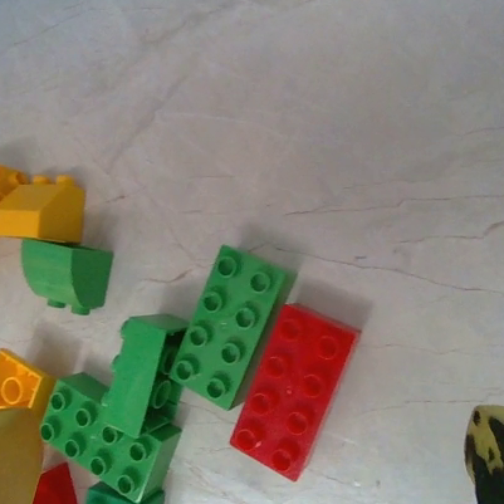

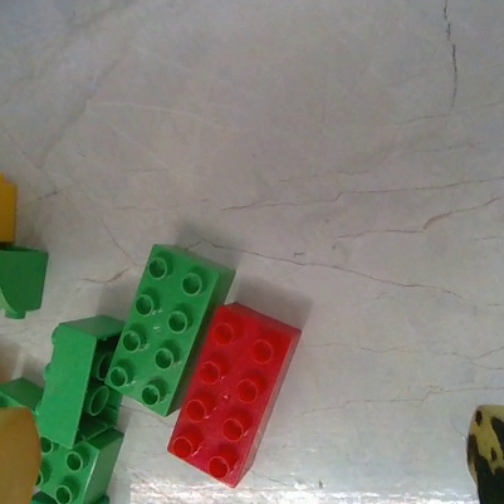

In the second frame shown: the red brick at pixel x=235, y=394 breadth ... 33 mm
